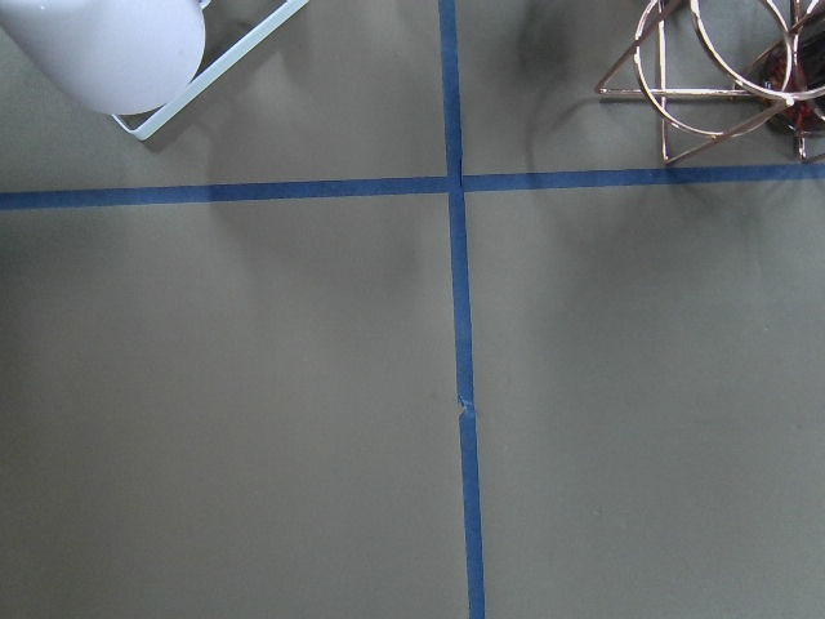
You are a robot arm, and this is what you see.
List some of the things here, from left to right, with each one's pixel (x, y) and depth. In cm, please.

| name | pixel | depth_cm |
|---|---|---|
| blue tape | [419, 185] | 36.2 |
| blue tape | [476, 528] | 36.4 |
| blue tape | [792, 172] | 37.3 |
| dark glass bottle | [807, 117] | 37.0 |

